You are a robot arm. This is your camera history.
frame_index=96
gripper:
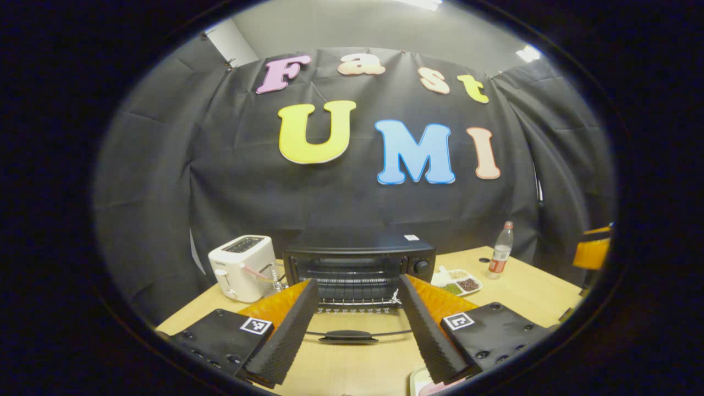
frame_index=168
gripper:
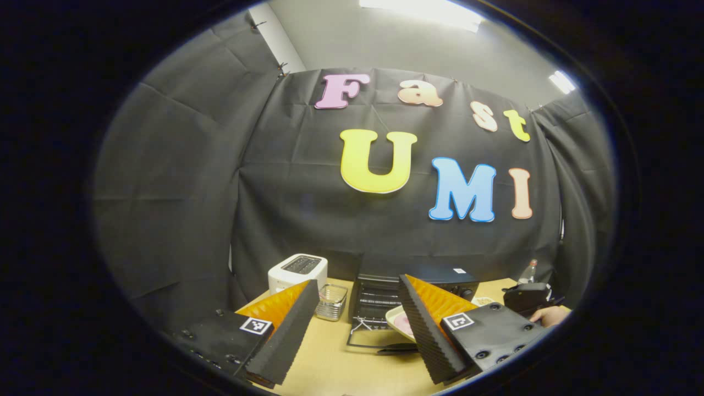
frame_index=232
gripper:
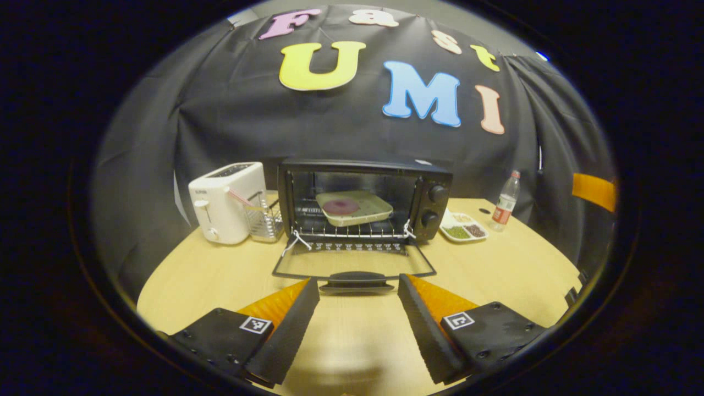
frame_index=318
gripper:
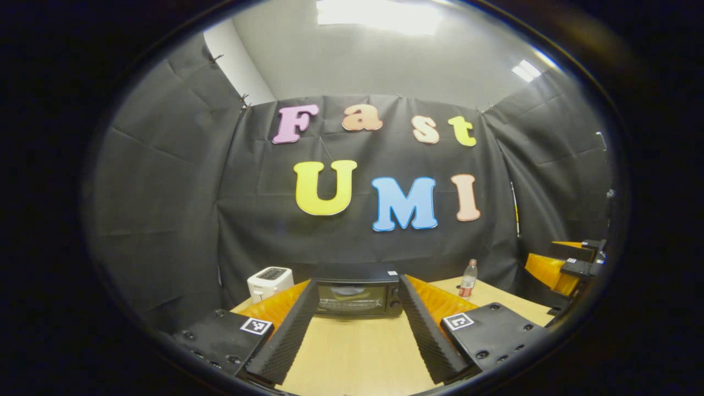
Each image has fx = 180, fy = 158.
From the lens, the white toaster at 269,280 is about 56.1 centimeters away.
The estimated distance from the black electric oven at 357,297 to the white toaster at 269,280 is 34.1 centimeters.
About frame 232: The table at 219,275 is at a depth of 25.0 centimeters.
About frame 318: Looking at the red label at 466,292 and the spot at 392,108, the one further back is the spot at 392,108.
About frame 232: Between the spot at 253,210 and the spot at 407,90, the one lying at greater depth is the spot at 407,90.
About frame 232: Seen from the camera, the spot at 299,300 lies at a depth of 10.0 centimeters.
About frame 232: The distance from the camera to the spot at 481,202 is 69.3 centimeters.
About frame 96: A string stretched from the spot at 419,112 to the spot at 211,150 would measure 105.6 centimeters.
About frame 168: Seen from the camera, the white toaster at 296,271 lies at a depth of 44.2 centimeters.
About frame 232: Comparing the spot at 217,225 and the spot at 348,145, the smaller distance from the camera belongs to the spot at 217,225.
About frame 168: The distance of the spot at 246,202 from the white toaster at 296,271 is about 52.4 centimeters.
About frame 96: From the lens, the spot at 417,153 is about 70.2 centimeters away.
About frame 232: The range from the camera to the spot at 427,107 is 57.1 centimeters.
